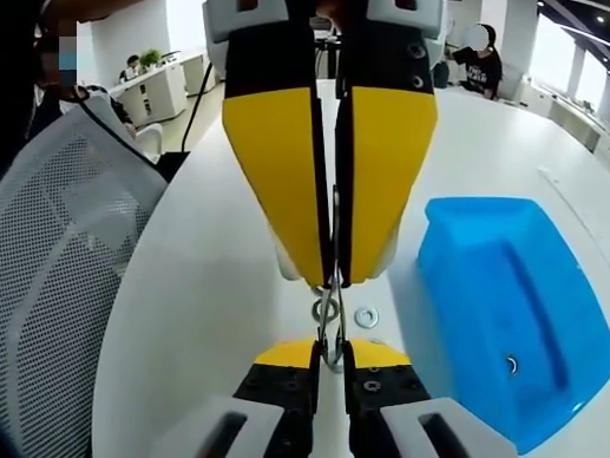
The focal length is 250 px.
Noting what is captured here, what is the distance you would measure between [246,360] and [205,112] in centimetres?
312.4

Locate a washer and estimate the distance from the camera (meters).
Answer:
[366,316], 0.154 meters

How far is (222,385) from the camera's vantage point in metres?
0.13

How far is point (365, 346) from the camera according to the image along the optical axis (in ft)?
0.31

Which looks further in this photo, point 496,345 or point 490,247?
point 490,247

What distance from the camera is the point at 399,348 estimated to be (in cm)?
13.6

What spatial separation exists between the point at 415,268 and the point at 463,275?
6.5cm

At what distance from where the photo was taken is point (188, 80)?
3.03 m

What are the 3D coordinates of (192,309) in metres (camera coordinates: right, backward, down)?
(-0.084, -0.164, 0.058)

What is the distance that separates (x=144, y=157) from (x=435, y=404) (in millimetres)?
331

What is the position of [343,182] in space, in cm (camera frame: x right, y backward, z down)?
(0.9, -5.7, -1.1)

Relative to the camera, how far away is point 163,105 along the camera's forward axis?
256.5 centimetres

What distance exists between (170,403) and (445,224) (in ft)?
0.68

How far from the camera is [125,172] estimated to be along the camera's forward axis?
22.3 centimetres

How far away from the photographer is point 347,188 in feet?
0.18

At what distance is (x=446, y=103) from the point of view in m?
0.48

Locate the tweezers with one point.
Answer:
(327,307)

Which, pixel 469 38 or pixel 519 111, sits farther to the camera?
pixel 469 38

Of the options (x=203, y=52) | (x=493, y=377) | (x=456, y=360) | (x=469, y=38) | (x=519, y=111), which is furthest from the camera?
(x=203, y=52)
